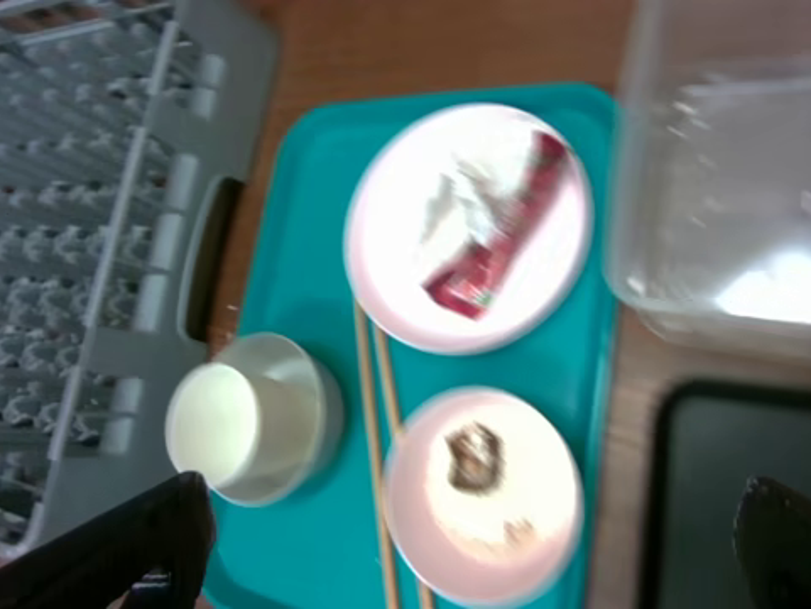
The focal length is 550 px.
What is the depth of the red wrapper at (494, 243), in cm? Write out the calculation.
Physical size ≈ 13.7 cm
Edge pixels: (448, 307), (565, 147)
Apparent size = √((565 − 448)² + (307 − 147)²) = 198 px
Depth = focal length × physical size ÷ apparent size = 550 × 13.7 ÷ 198 = 38.1 cm
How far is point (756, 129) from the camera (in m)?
0.343
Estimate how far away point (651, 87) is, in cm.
28.9
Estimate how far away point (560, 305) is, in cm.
37.2
